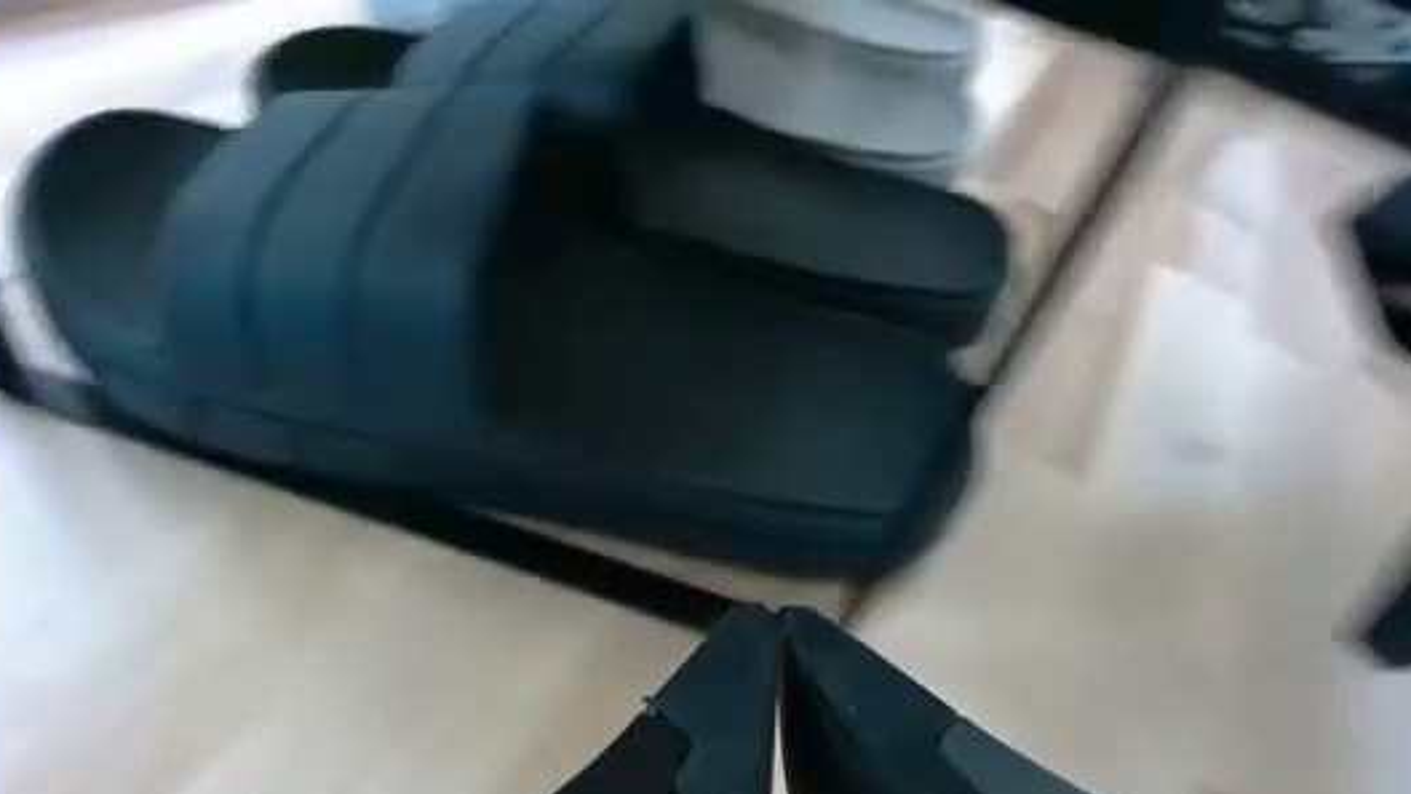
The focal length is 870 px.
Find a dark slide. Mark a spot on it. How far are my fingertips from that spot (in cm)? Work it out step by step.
Where the fingertips would meet: pixel (777, 640), depth ~ 11.0 cm
Dark slide: pixel (348, 295), depth ~ 18.5 cm
Ahead = object depth - fingertip depth = 18.5 - 11.0 = 7.5 cm
Right of the fingertips ~ -8.5 cm
Down from the fingertips ~ -6.0 cm
Total distance = sqrt(ahead**2 + right**2 + down**2) = sqrt(7.5**2 + (-8.5)**2 + (-6.0)**2) = 12.8 cm
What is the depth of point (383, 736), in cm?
18.0
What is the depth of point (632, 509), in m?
0.216
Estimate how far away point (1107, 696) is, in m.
0.229
